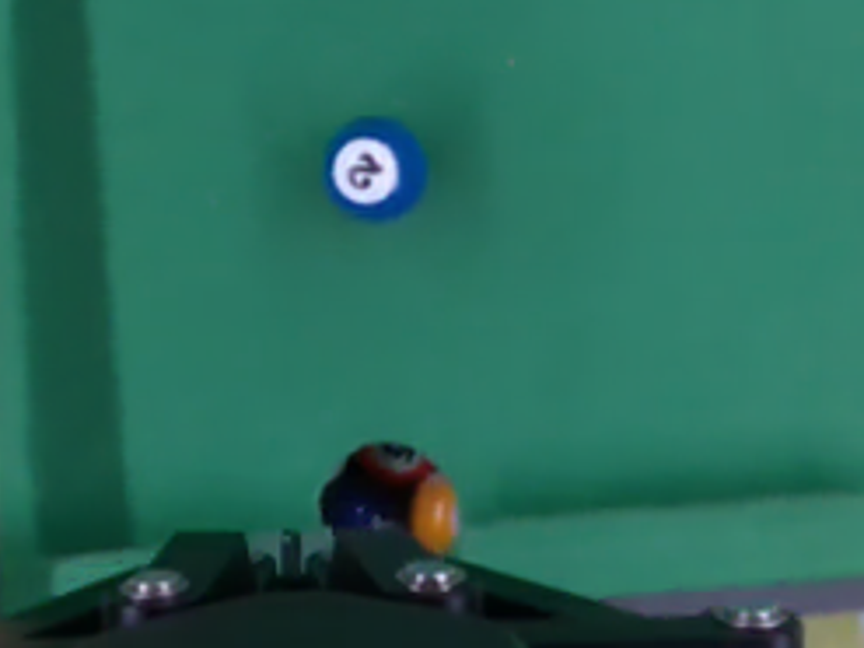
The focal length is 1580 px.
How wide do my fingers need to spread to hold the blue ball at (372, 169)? 0.9 in
